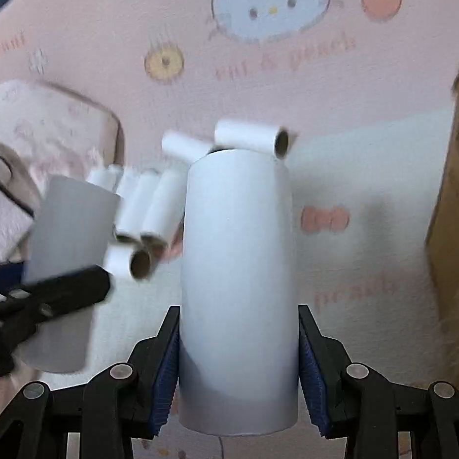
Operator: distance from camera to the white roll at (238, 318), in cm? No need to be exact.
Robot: Approximately 9 cm
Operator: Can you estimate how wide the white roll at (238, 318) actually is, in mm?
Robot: Approximately 40 mm
